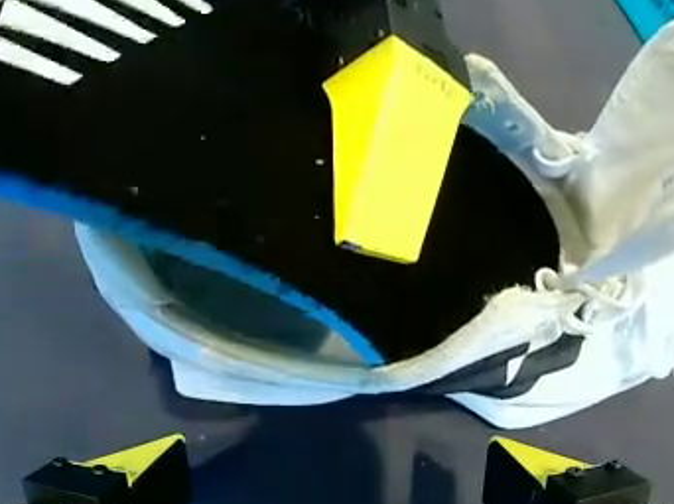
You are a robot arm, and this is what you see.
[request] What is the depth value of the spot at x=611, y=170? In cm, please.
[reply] 11.4 centimetres.
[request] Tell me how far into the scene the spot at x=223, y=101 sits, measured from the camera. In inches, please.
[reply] 2.6 inches.
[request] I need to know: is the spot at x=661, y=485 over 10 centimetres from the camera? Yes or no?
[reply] Yes.
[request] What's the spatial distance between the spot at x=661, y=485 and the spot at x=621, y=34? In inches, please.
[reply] 17.1 inches.
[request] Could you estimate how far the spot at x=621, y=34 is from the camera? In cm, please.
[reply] 33.1 centimetres.
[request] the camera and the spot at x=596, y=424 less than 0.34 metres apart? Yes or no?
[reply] Yes.
